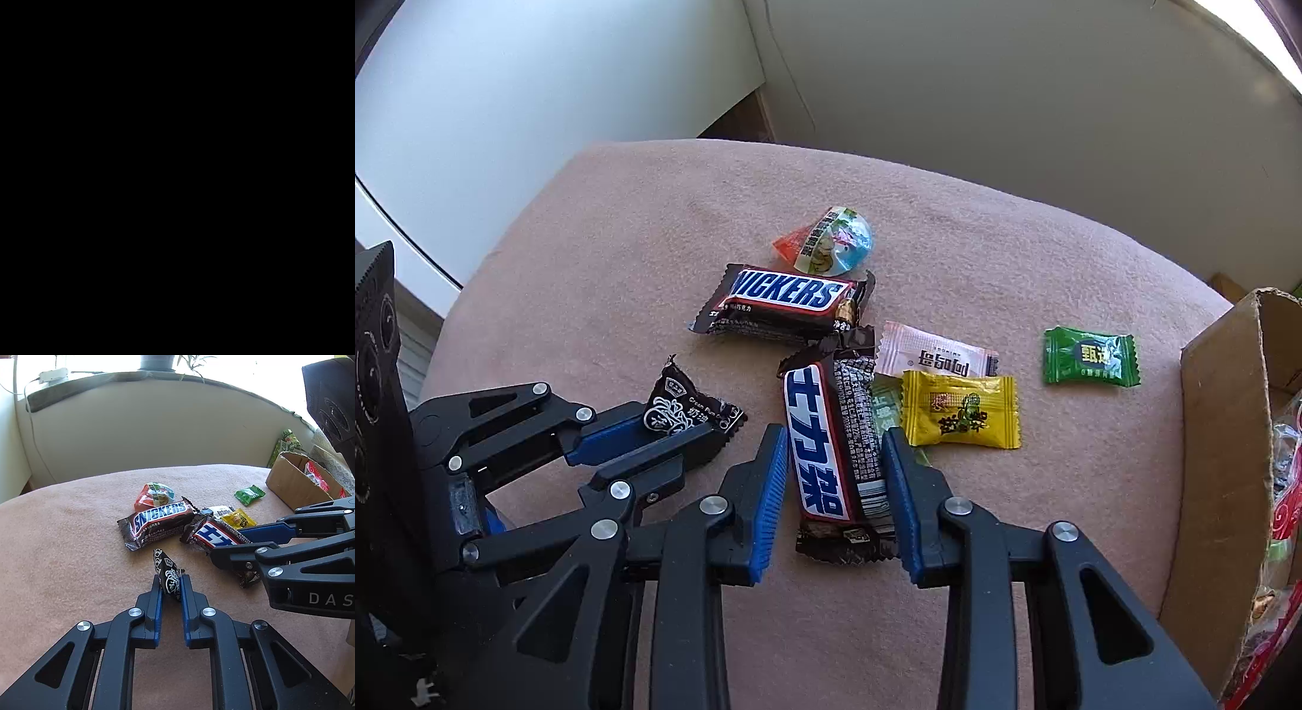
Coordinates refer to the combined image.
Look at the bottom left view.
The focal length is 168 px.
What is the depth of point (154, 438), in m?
0.539
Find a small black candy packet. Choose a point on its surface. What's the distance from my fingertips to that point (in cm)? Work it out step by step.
Where the fingertips would meet: pixel (171, 580), depth ≈ 13.1 cm
Small black candy packet: pixel (167, 571), depth ≈ 10.9 cm
Forward = object depth - fingertip depth = 10.9 - 13.1 = -2.2 cm
Right of the fingertips ≈ -0.3 cm
Down from the fingertips ≈ -1.2 cm
Total distance = sqrt(forward^2 + right^2 + down^2) = sqrt((-2.2)^2 + (-0.3)^2 + (-1.2)^2) = 2.5 cm
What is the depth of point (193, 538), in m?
0.139
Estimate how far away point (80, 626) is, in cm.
6.3
